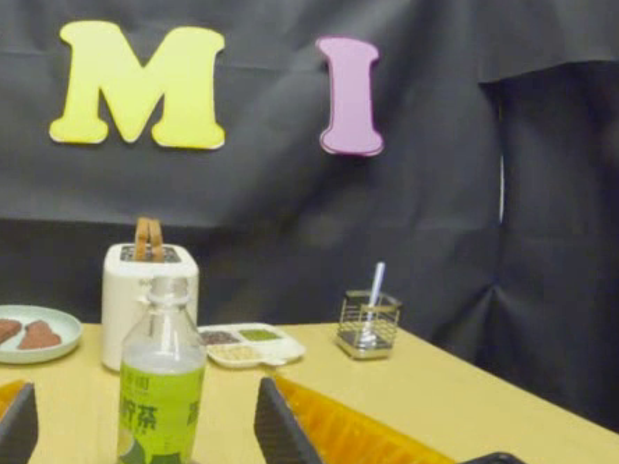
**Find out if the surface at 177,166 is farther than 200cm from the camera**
No

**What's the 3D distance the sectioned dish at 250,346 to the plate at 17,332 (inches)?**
13.7in

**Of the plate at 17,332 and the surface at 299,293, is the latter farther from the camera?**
Yes

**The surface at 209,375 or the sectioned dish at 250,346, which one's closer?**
The surface at 209,375

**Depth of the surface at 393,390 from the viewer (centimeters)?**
55.7cm

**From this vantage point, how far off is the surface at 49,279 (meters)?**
0.685m

